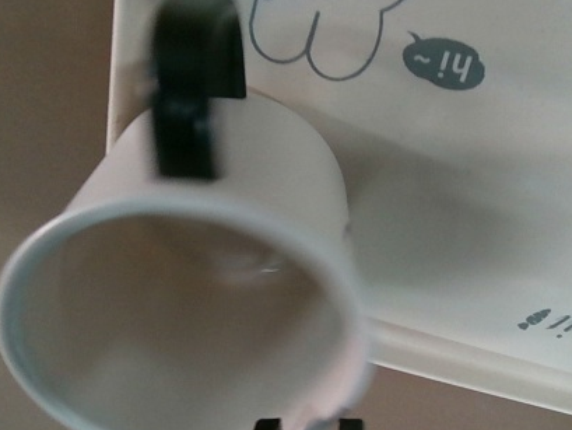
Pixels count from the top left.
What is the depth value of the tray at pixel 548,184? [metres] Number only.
0.197
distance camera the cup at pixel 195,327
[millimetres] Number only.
201
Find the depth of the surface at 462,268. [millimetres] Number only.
227
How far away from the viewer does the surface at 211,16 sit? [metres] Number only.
0.123
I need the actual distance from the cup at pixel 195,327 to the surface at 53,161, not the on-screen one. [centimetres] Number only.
9.0
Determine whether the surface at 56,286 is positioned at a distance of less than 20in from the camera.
yes
